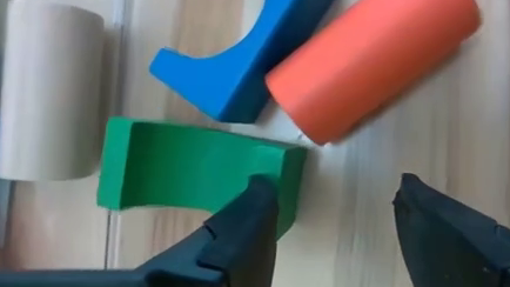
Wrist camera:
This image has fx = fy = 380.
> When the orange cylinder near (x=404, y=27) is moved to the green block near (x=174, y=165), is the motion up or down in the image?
Down
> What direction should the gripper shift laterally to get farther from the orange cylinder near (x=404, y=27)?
Left
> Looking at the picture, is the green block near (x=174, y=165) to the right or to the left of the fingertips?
Left
